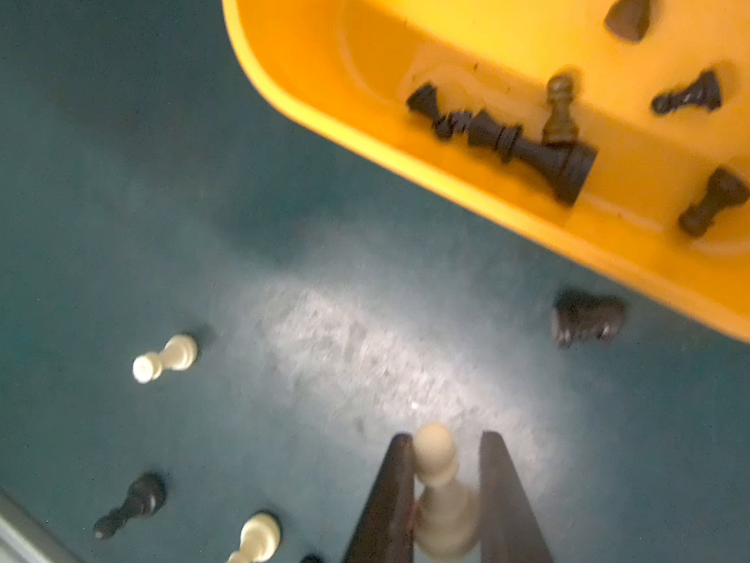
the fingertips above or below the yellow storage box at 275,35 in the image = below
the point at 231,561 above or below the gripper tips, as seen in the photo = below
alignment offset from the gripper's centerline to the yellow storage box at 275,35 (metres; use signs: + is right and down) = -0.063, -0.071
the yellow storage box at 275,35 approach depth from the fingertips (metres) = 0.119
